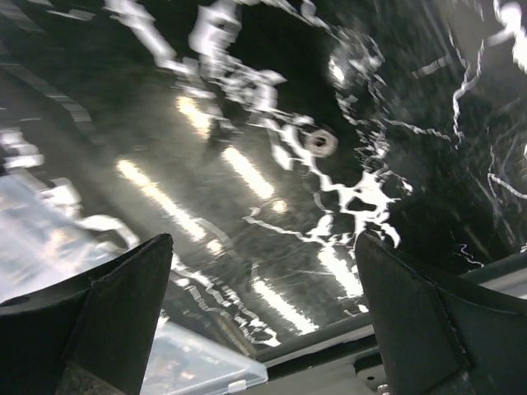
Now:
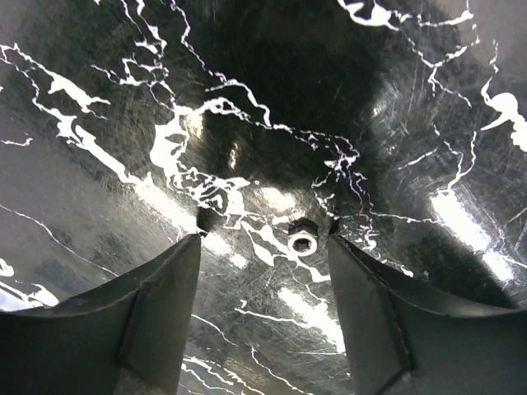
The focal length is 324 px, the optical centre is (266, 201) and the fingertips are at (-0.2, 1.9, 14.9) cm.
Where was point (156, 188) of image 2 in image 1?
[188, 75]
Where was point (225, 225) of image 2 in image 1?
[248, 121]
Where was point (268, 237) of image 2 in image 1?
[287, 137]
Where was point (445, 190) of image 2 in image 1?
[450, 100]
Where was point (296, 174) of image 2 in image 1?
[325, 72]
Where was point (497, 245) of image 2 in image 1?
[487, 162]
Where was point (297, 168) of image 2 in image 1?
[326, 66]
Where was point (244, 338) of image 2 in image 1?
[248, 252]
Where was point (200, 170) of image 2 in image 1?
[234, 60]
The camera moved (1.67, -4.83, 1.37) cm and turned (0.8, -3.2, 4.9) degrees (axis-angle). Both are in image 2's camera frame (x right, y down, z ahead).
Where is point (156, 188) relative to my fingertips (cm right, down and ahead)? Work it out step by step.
In image 1: (188, 75)
Lens distortion: small
Corrected for the turn = (188, 75) rotated by (-0.8, 3.2, -4.9) degrees = (197, 88)
Shift in y = 88 − 188 = -100 px
Pixels from centre = 88 − 201 = -113 px
Depth = (focal length × move down − pixels from centre × move ahead) ÷ shift = (324 × (-4.83) − (-113) × 1.37) ÷ (-100) = (-1564.92 − (-154.81)) ÷ (-100) = -1410.11 ÷ (-100) = 14.1 cm
Right of the camera = (x − centre x) × depth ÷ focal length = (156 − 266) × 14.1 ÷ 324 = -4.8 cm
Down from the camera = (y − centre y) × depth ÷ focal length = (188 − 201) × 14.1 ÷ 324 = -0.6 cm
Offset = (right, down, depth) − fingertips = (-4.8, -0.6, 14.1) − (-0.2, 1.9, 14.9) = (-4.6, -2.5, -0.8) cm
Would the fingertips close on that exact spot? no
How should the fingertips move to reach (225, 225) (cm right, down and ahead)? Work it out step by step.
In image 1: (248, 121)
Lens distortion: small
Corrected for the turn = (248, 121) rotated by (-0.8, 3.2, -4.9) degrees = (260, 127)
Shift in y = 127 − 225 = -98 px
Pixels from centre = 127 − 201 = -74 px
Depth = (focal length × move down − pixels from centre × move ahead) ÷ shift = (324 × (-4.83) − (-74) × 1.37) ÷ (-98) = (-1564.92 − (-101.38)) ÷ (-98) = -1463.54 ÷ (-98) = 14.9 cm
Right of the camera = (x − centre x) × depth ÷ focal length = (225 − 266) × 14.9 ÷ 324 = -1.9 cm
Down from the camera = (y − centre y) × depth ÷ focal length = (225 − 201) × 14.9 ÷ 324 = 1.1 cm
Offset = (right, down, depth) − fingertips = (-1.9, 1.1, 14.9) − (-0.2, 1.9, 14.9) = (-1.7, -0.8, 0.0) cm
Would the fingertips close on that exact spot? maybe
